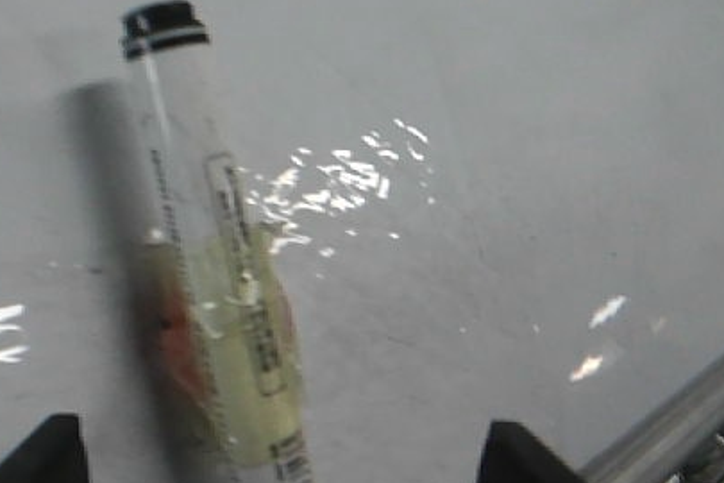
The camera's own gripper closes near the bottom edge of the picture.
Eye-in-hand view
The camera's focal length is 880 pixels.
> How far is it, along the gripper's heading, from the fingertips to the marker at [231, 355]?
3.9 centimeters.
